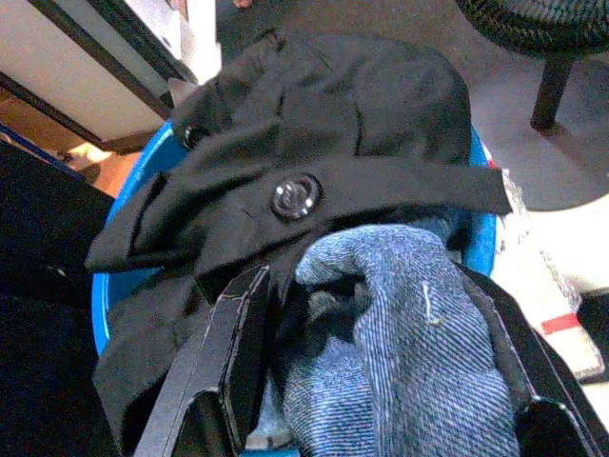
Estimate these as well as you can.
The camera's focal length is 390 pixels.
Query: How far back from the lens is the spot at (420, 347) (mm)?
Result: 77
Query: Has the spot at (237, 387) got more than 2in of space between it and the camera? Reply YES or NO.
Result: YES
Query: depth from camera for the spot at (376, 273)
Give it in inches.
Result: 3.4
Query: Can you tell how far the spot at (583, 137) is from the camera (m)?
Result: 0.672
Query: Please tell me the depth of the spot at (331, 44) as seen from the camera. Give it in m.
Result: 0.275
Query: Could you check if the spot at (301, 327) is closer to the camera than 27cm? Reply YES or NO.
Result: YES
